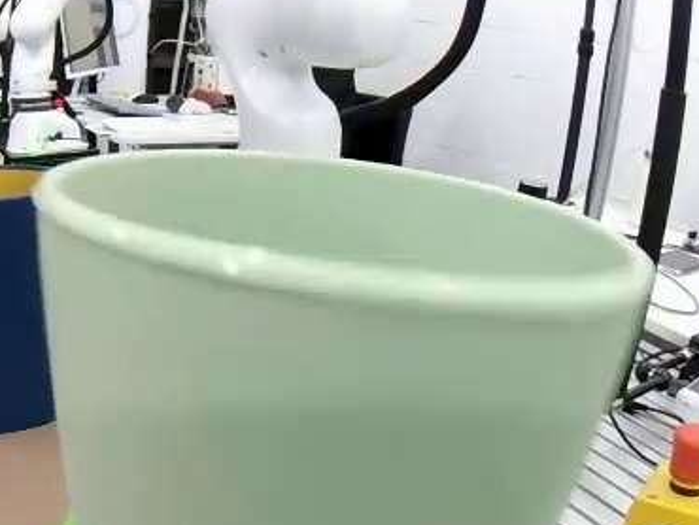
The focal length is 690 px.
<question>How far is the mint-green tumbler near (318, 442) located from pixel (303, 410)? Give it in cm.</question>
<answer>0.4 centimetres</answer>
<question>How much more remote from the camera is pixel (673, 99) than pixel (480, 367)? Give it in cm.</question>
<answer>43.3 centimetres</answer>
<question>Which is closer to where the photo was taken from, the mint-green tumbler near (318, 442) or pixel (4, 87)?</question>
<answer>the mint-green tumbler near (318, 442)</answer>
